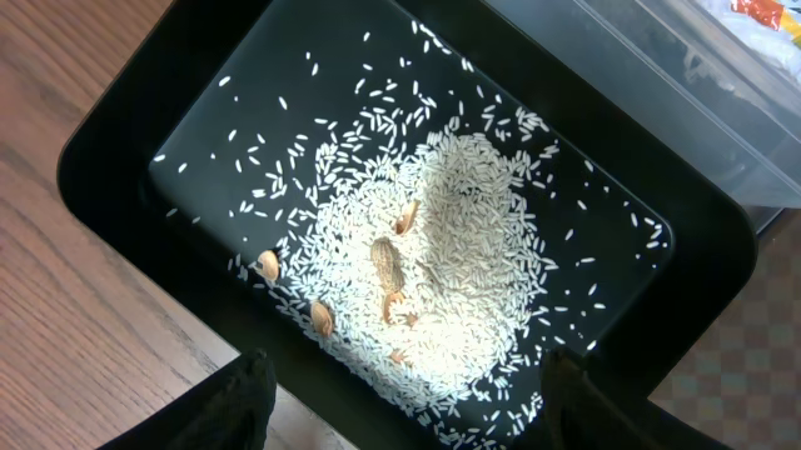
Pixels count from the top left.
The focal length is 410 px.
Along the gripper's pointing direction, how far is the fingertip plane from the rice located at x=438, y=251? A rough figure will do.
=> ~11 cm
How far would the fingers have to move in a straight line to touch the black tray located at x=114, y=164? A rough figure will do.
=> ~19 cm
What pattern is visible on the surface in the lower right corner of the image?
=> The surface in the lower right corner has a checkered pattern.
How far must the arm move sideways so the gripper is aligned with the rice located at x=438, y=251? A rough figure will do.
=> right 2 cm
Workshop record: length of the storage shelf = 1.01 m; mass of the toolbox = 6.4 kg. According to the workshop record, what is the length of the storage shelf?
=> The length of the storage shelf is 1.01 m.
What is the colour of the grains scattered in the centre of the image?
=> The grains are white.
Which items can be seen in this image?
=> The image shows a dark tray holding rice, a peanut and several pieces of shell, along with a clear plastic container, a wood-grain surface and two black gripper fingers.
